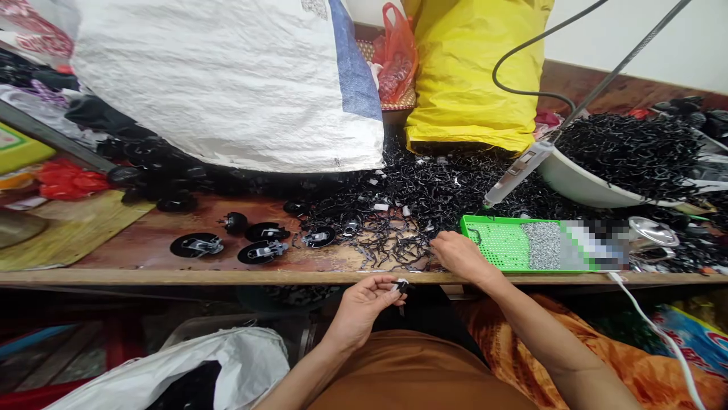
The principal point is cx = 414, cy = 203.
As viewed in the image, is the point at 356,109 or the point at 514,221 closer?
the point at 356,109

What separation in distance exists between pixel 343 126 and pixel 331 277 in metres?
0.351

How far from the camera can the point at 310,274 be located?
29.0 centimetres

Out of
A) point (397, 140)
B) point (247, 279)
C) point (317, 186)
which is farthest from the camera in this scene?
point (397, 140)

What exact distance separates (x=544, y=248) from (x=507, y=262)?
0.097m

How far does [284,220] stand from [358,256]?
181mm

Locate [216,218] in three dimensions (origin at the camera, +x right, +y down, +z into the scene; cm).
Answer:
(-37.8, 3.8, 34.6)

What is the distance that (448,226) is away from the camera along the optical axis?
374mm

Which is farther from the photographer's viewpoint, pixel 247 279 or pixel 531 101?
pixel 531 101

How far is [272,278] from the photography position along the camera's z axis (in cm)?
27.9

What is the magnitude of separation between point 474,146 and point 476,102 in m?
0.133

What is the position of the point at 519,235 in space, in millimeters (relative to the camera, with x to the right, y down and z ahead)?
(235, 97, 405)

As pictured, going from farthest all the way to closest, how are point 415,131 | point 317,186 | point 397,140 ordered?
point 397,140, point 415,131, point 317,186

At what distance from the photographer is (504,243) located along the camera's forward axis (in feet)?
1.258

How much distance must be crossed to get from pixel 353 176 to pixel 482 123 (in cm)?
38.0

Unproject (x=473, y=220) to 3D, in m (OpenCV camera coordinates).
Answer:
(0.125, 0.049, 0.387)

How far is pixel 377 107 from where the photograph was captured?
1.258 ft

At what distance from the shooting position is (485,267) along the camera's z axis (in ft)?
0.822

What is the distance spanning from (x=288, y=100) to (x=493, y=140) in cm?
40.4

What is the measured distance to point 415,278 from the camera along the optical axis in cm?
30.7

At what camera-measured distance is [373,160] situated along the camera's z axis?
1.162 feet

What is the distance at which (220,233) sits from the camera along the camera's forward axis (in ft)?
1.068

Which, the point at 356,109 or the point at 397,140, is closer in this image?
the point at 356,109
